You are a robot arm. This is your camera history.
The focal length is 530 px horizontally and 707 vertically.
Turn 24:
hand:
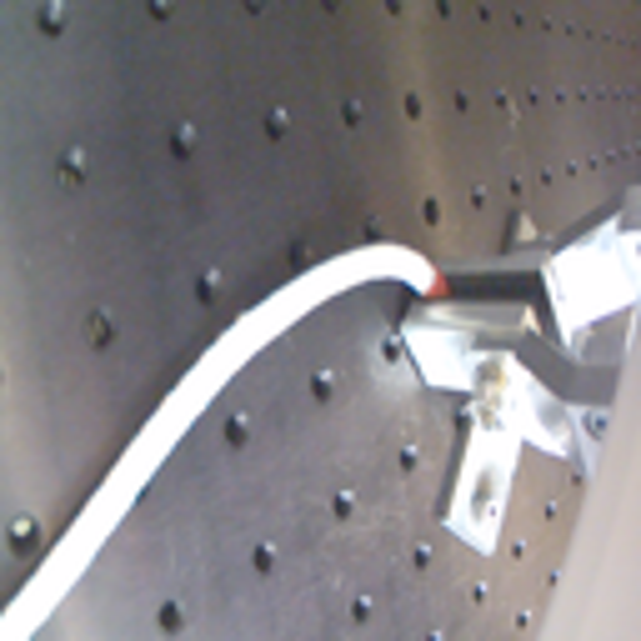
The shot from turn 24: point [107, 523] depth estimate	9cm.
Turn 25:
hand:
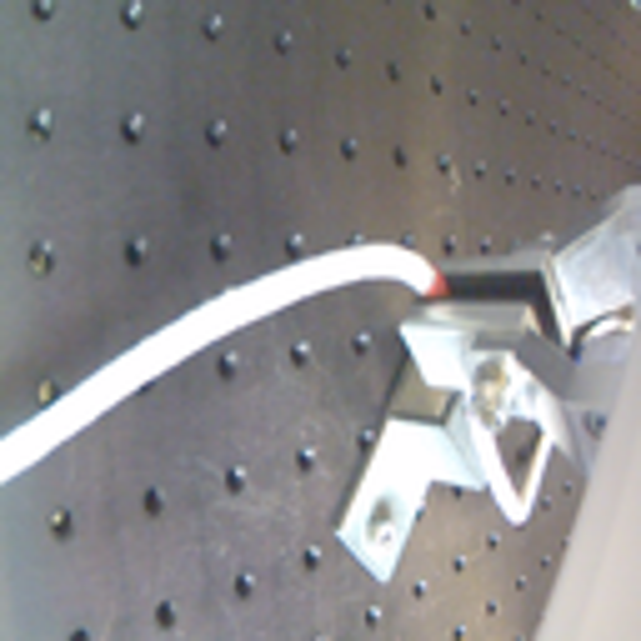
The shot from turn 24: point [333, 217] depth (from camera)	13cm.
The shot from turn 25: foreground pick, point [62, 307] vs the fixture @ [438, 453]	Point [62, 307].
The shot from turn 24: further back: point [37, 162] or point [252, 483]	Point [252, 483].
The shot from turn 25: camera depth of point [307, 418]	16cm.
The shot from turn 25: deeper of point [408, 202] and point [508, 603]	Point [508, 603].
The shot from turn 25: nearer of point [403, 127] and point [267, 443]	Point [267, 443].
